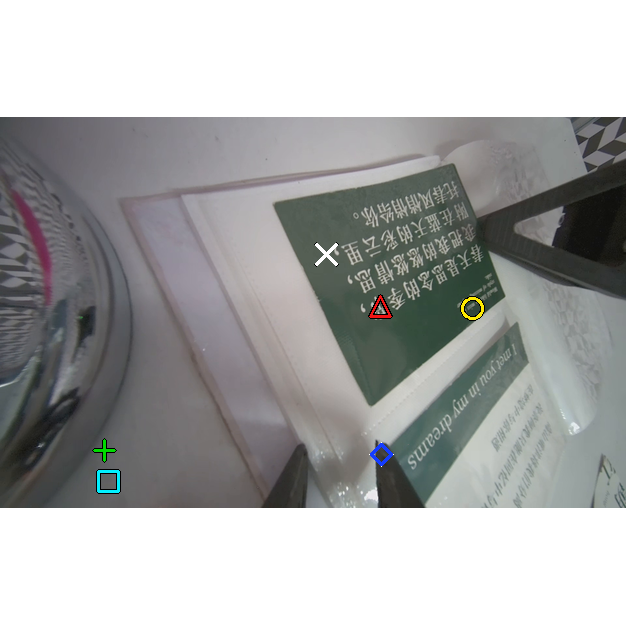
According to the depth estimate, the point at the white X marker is 117mm from the camera.
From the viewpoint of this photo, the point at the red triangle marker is 126mm away.
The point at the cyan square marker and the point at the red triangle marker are 134mm apart.
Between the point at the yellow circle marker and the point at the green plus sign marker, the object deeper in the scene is the point at the yellow circle marker.
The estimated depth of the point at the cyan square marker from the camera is 76mm.
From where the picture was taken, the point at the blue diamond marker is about 79mm away.
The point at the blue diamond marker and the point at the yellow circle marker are 131mm apart.
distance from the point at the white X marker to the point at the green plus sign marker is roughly 116mm
